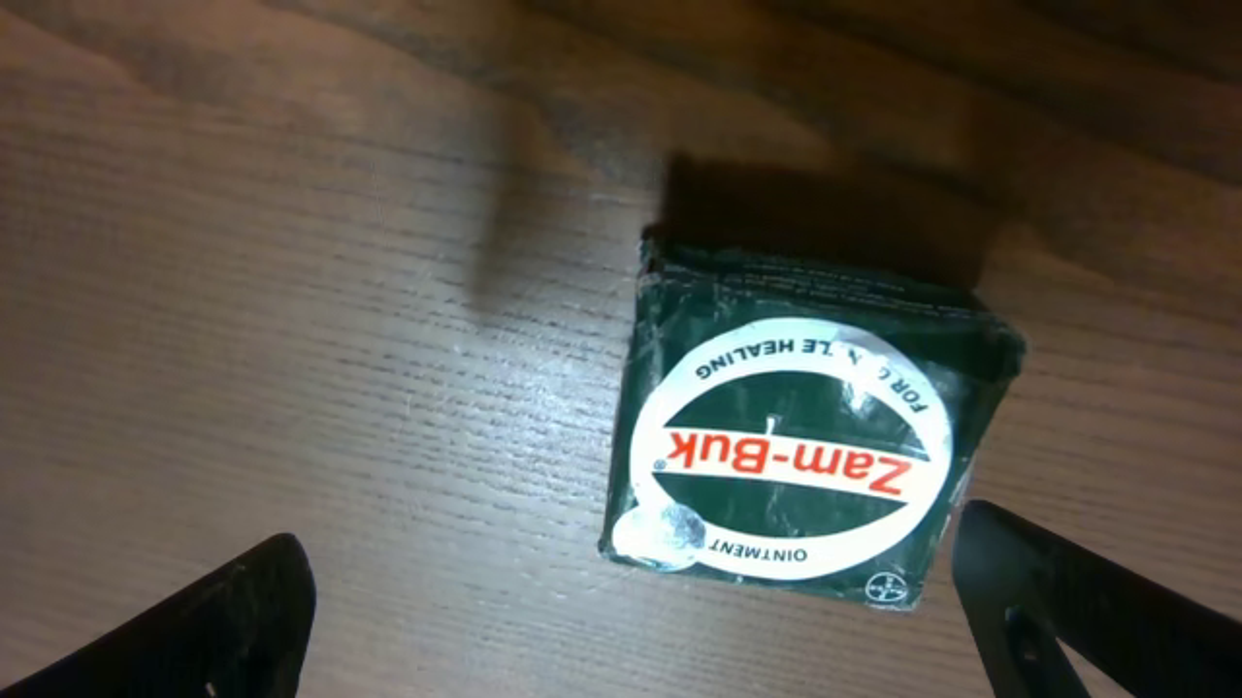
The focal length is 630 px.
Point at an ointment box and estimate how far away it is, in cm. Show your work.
Location: (806, 437)
Edge pixels: (619, 398), (973, 455)
Apparent span = √((973 − 619)² + (455 − 398)²) = 359 px
Real span ≈ 6.1 cm
Depth = focal length × real span / apparent span = 630 × 6.1 / 359 = 10.7 cm
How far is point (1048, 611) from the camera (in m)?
0.075
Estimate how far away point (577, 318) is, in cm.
13.1
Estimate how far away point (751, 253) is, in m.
0.117
